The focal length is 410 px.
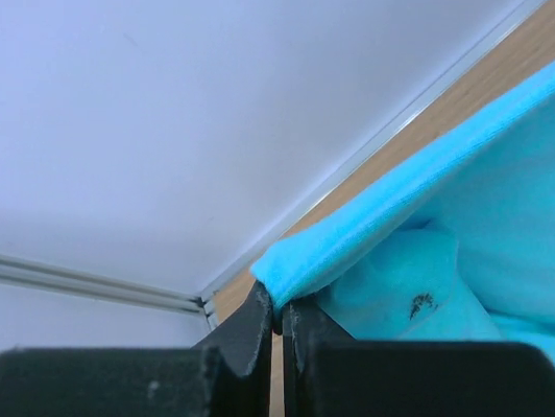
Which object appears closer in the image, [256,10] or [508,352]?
[508,352]

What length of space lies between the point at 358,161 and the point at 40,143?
1.510ft

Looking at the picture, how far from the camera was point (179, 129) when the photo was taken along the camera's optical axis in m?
0.555

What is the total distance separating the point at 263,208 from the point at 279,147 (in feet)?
0.434

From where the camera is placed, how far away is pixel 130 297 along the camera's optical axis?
74.4 centimetres

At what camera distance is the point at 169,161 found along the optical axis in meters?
0.587

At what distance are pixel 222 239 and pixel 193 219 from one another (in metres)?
0.084

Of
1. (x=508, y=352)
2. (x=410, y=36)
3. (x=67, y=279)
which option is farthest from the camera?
(x=67, y=279)

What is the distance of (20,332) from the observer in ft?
1.876

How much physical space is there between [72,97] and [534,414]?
53.4 cm

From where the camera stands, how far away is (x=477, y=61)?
0.602 metres

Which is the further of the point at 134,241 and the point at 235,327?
the point at 134,241

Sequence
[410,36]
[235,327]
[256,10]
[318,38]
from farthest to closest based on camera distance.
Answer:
[410,36]
[318,38]
[256,10]
[235,327]

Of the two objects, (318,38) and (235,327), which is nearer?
(235,327)

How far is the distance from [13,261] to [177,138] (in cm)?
31.3

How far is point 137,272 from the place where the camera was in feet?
2.413

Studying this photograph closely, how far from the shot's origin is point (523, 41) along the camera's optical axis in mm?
564

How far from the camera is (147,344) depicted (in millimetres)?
715

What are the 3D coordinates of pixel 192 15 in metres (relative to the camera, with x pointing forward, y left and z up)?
(0.458, 0.093, 0.211)

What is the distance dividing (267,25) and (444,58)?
0.974ft

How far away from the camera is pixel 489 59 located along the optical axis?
0.588m

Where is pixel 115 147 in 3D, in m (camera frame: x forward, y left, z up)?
(0.542, 0.211, 0.078)

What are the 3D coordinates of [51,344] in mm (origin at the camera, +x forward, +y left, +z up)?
(593, 328, -197)
